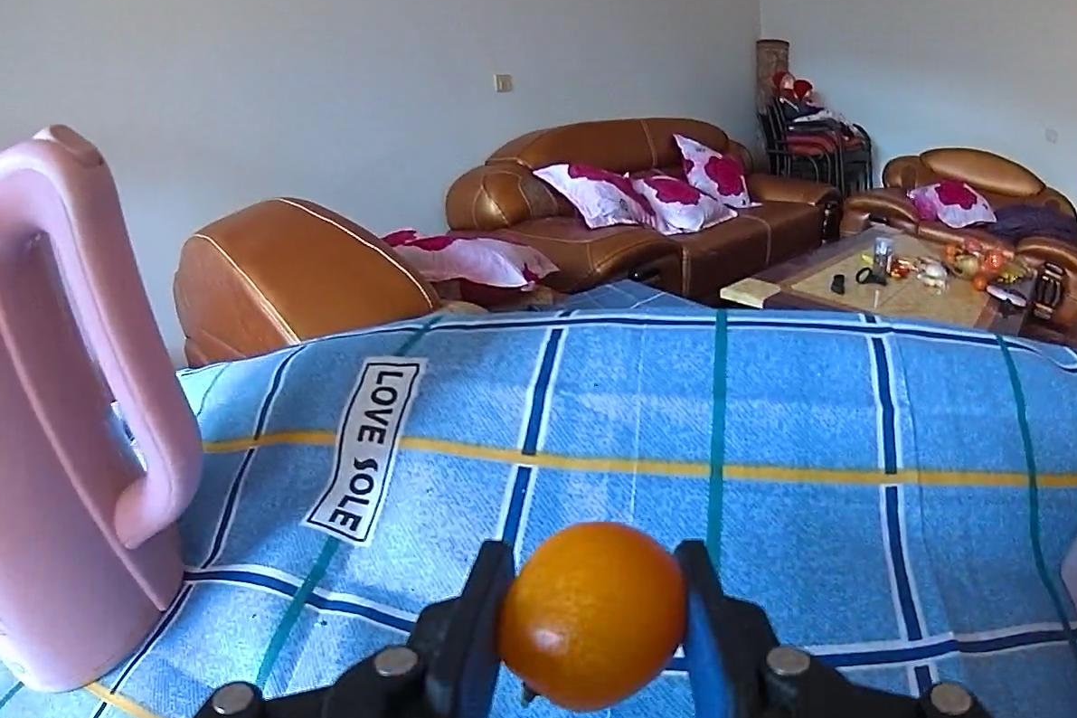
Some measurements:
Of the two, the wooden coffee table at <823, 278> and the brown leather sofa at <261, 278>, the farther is the wooden coffee table.
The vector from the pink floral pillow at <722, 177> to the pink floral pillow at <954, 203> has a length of 1.378 metres.
